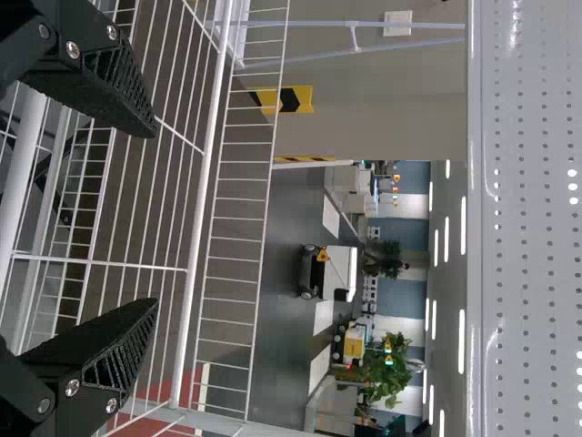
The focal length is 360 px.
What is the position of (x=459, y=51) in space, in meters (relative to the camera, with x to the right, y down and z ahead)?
(0.682, -0.685, 1.473)

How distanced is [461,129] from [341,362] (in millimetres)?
6992

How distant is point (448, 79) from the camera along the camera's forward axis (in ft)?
4.79

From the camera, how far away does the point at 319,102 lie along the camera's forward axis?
1.60m

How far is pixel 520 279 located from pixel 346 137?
163.5cm

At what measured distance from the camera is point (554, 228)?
38.7 centimetres

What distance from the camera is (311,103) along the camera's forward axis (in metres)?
1.63

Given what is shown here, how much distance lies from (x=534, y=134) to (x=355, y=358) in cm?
799.2

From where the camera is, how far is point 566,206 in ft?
1.28

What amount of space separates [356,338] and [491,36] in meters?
7.85

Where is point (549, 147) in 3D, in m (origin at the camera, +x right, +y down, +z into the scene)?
(0.290, -0.079, 0.404)

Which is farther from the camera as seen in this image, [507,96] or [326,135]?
[326,135]

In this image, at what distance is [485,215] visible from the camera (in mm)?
405

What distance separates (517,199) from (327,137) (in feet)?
5.31

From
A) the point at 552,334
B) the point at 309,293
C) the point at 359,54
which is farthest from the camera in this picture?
the point at 309,293

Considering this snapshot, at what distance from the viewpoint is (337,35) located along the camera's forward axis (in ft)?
5.39

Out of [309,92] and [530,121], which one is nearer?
[530,121]

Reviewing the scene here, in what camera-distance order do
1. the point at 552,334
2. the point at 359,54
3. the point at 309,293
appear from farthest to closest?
the point at 309,293, the point at 359,54, the point at 552,334

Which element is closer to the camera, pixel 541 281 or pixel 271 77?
pixel 541 281

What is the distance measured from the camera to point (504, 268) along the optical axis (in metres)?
0.39

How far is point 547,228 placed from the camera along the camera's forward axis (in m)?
0.39

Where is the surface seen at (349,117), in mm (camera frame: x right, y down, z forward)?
(262, -474, 1720)

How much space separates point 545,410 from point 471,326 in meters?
0.10
